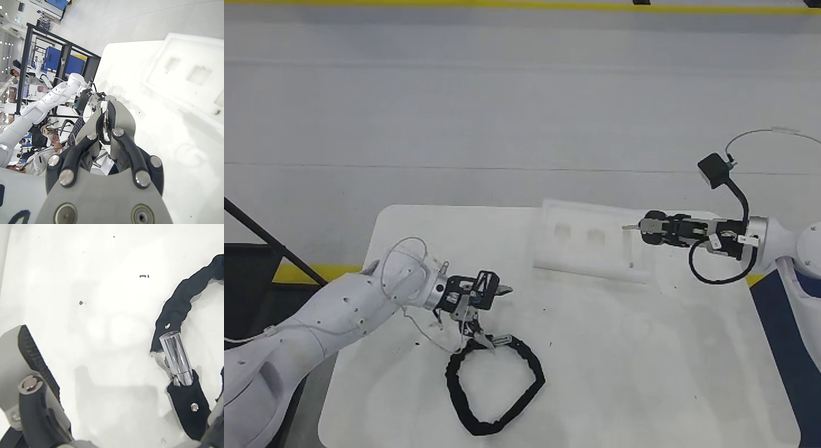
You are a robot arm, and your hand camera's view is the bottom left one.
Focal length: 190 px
the lock cylinder seen at (175, 358) depth: 17 cm
max dimension of the lock cylinder seen at (175, 358): 5 cm
the lock cylinder seen at (175, 358)_width: 2 cm
